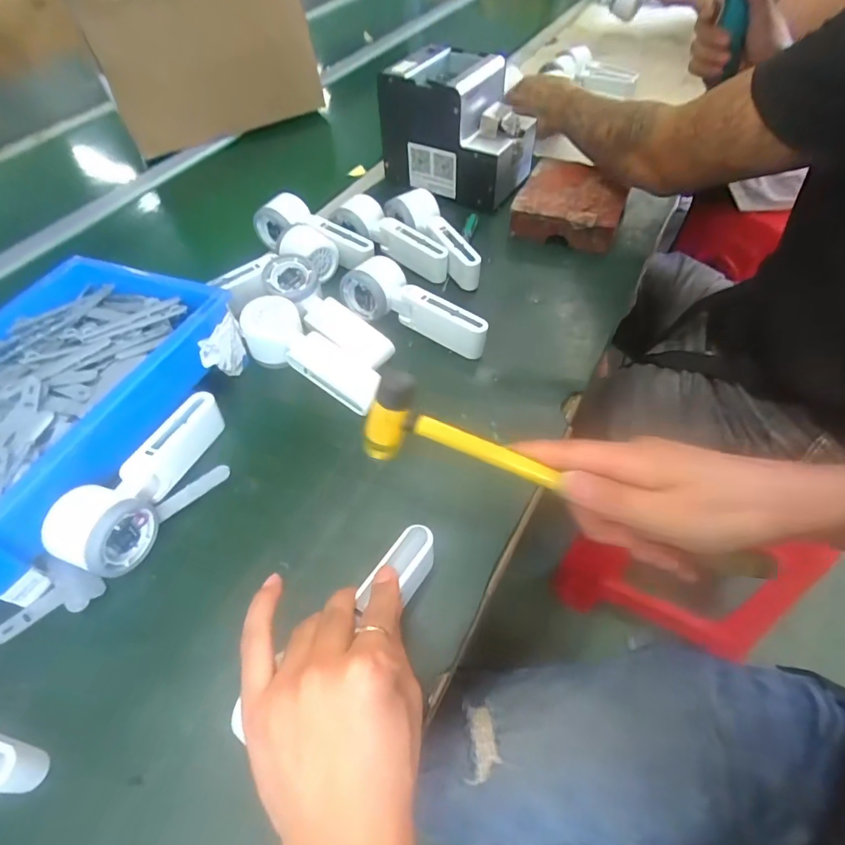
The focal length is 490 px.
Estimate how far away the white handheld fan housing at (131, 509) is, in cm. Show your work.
Endpoints: (48, 554), (223, 419)
Real size: about 18.5 cm
Size in pixels = sqrt((223 - 48)^2 + (554 - 419)^2) = 221 px
Distance = focal length * real size / size in pixels = 490 * 18.5 / 221 = 41.0 cm
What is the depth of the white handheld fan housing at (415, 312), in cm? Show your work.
Endpoints: (347, 272), (480, 357)
Real size: about 17.0 cm
Size in pixels = sqrt((480 - 347)^2 + (357 - 272)^2) = 158 px
Distance = focal length * real size / size in pixels = 490 * 17.0 / 158 = 52.7 cm
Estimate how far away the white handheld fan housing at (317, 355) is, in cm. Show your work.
Endpoints: (241, 315), (377, 386)
Real size: about 15.7 cm
Size in pixels = sqrt((377 - 241)^2 + (386 - 315)^2) = 153 px
Distance = focal length * real size / size in pixels = 490 * 15.7 / 153 = 50.3 cm
